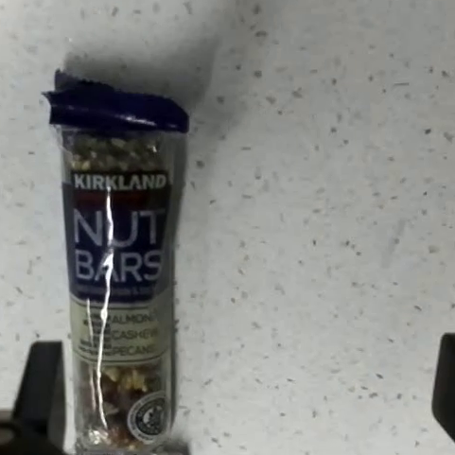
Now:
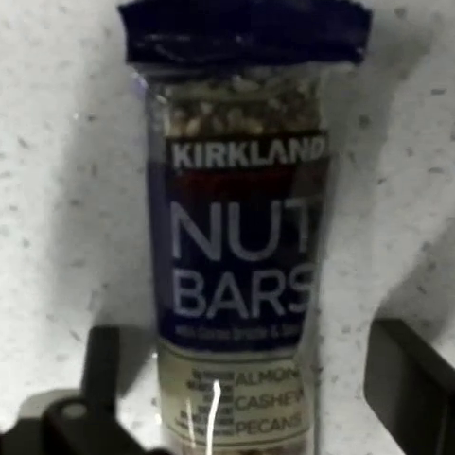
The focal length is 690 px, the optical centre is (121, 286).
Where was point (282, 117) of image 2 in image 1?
[138, 162]
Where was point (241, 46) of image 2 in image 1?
[117, 119]
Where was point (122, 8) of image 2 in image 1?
[46, 94]
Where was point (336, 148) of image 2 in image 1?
[178, 180]
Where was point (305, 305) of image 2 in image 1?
[155, 276]
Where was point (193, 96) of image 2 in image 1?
[86, 146]
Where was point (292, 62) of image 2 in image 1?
[146, 130]
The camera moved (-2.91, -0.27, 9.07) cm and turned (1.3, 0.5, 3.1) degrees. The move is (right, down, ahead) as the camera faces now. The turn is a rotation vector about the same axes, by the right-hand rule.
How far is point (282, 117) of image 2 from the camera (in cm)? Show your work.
Same point in image 1: (138, 162)
Lens distortion: small
Without the rotation = (138, 162) rotated by (-1.3, -0.5, -3.1) degrees = (126, 178)
Parallax in x = 126 − 282 = -156 px
Pixels from centre = 126 − 121 = 5 px
Depth = (focal length × move right − pixels from centre × move ahead) ÷ parallax = (690 × (-2.91) − 5 × 9.07) ÷ (-156) = (-2007.9 − 45.35) ÷ (-156) = -2053.25 ÷ (-156) = 13.2 cm
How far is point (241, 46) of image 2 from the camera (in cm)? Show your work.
Same point in image 1: (117, 119)
Lens distortion: small
Without the rotation = (117, 119) rotated by (-1.3, -0.5, -3.1) degrees = (102, 136)
Parallax in x = 102 − 241 = -139 px
Pixels from centre = 102 − 121 = -19 px
Depth = (focal length × move right − pixels from centre × move ahead) ÷ parallax = (690 × (-2.91) − (-19) × 9.07) ÷ (-139) = (-2007.9 − (-172.33)) ÷ (-139) = -1835.57 ÷ (-139) = 13.2 cm
